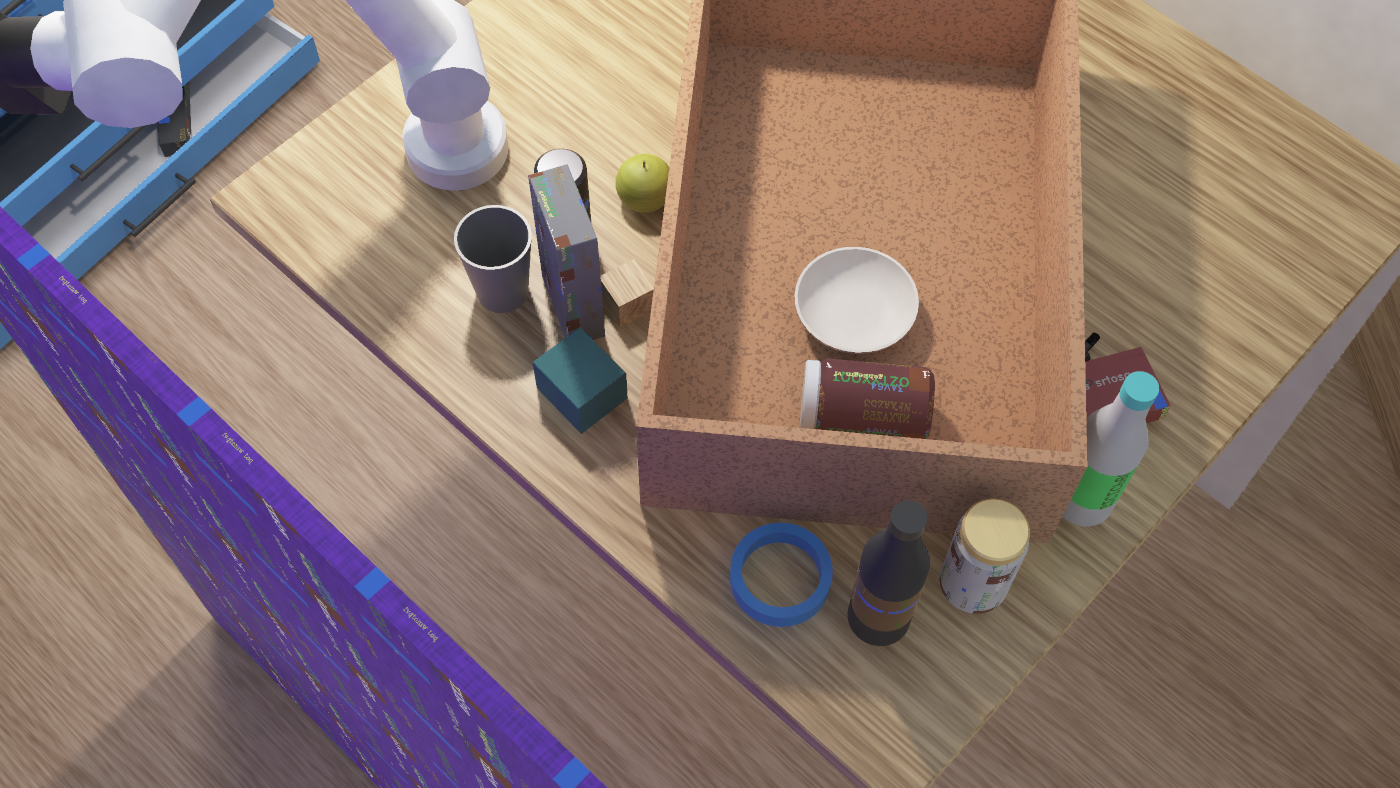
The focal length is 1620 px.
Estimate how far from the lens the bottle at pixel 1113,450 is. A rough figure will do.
1.5 m.

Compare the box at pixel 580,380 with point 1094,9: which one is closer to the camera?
The box at pixel 580,380.

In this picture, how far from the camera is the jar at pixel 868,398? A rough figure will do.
1.6 m.

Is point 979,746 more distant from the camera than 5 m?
No.

